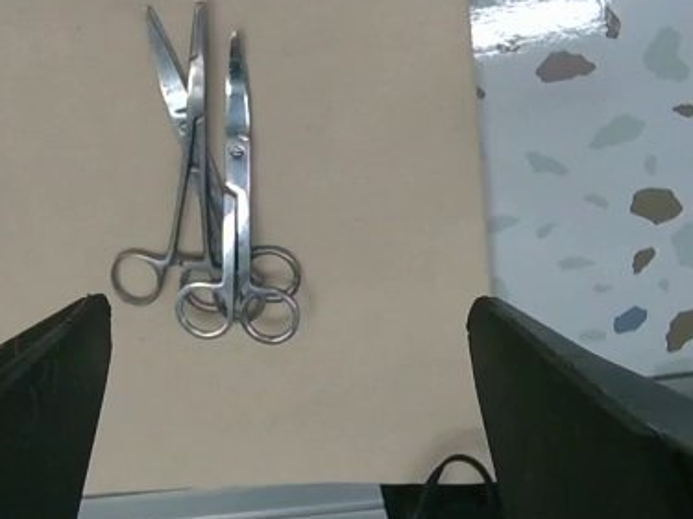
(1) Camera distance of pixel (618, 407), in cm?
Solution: 9.0 cm
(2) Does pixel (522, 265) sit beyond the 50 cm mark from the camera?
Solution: no
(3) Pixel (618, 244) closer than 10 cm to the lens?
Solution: no
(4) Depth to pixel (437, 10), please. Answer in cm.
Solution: 26.4 cm
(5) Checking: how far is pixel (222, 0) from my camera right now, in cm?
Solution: 26.2 cm
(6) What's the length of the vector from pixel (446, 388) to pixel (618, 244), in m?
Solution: 0.102 m
